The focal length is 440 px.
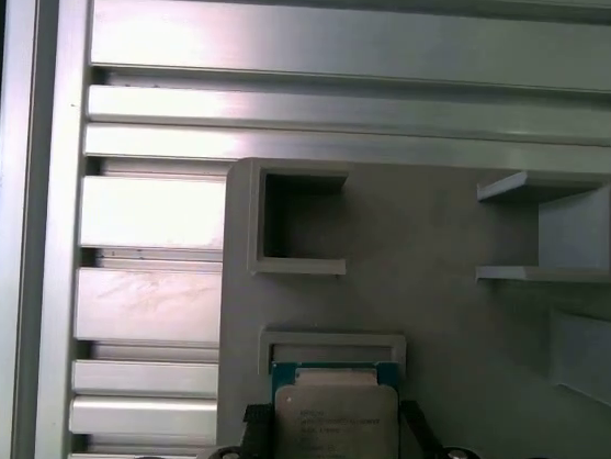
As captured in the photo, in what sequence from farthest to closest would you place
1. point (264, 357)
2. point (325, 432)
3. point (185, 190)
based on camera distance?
point (185, 190) → point (264, 357) → point (325, 432)

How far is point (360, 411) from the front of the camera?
5.68 inches

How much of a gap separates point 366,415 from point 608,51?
0.640 ft

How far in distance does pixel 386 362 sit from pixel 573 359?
0.080m

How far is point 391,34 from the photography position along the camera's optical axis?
0.198 metres

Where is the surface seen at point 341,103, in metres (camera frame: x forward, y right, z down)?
(0.196, 0.016, -0.056)

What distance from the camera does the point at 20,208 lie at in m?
0.187

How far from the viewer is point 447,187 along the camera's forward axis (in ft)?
0.615

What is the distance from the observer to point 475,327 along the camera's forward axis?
0.601 feet

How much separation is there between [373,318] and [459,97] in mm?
107

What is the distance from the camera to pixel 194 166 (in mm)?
193

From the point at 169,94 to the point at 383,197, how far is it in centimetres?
10.4

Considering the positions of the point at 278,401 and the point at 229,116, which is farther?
the point at 229,116

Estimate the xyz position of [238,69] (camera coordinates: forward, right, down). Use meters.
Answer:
(0.195, -0.029, -0.070)

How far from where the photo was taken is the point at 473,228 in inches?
7.33

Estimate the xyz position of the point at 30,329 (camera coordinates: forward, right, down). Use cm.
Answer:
(18.5, -11.9, 4.3)

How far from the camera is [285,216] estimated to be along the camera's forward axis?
184mm

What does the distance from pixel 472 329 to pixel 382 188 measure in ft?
0.235

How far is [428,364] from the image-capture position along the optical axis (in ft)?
0.595

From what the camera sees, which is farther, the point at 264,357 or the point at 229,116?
the point at 229,116

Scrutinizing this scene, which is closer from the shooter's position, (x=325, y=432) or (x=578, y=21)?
(x=325, y=432)

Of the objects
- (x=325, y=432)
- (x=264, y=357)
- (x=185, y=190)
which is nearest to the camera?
(x=325, y=432)

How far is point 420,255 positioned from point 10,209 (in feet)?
0.581
